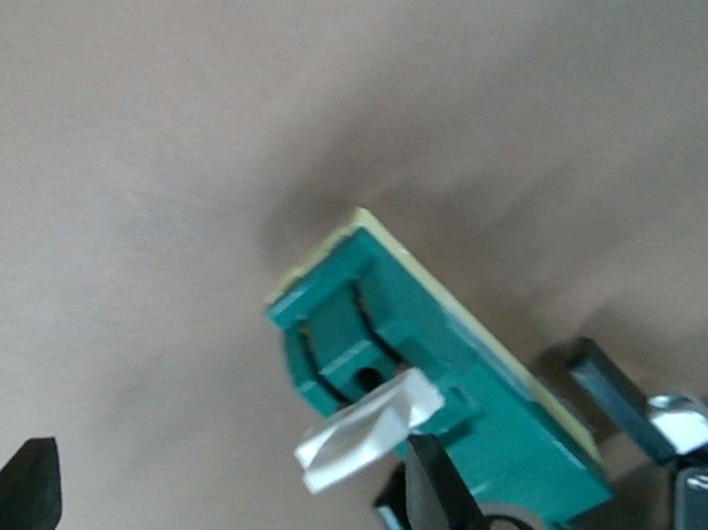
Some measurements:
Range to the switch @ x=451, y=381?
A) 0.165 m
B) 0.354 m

A

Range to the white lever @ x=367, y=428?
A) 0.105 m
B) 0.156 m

B

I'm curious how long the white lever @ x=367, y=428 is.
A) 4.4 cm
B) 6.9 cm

A

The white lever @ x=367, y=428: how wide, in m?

0.016 m.

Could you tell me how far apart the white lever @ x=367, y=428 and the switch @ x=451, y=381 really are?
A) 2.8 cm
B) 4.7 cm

A

